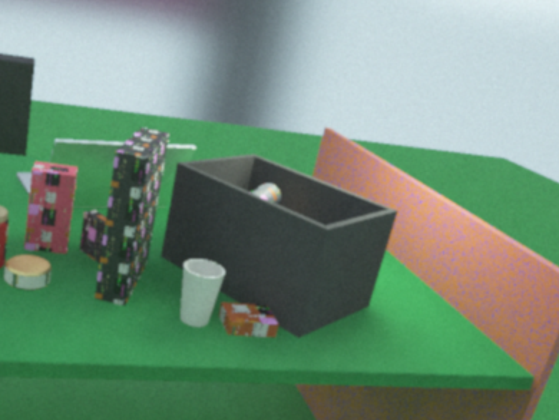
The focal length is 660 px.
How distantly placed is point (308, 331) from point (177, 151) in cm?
57.3

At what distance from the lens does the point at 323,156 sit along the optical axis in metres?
2.215

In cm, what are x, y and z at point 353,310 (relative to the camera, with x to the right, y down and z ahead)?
(14.8, 20.6, 140.2)

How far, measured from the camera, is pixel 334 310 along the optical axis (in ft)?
4.366

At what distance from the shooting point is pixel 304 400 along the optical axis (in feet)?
7.157

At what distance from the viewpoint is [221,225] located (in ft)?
4.363

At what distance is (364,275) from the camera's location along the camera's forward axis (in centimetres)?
138.3

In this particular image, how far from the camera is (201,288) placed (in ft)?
3.818

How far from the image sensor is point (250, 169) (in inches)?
62.07

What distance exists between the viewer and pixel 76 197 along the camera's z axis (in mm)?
1571

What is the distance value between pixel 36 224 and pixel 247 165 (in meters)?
0.510

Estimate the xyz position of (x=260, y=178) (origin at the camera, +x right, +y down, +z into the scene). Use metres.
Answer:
(-0.047, -0.074, 1.570)

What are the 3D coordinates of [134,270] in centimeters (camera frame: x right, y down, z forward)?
(-27.2, 11.3, 121.9)

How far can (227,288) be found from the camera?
4.403 ft

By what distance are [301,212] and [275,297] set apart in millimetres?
296

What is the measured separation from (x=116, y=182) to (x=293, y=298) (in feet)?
1.283
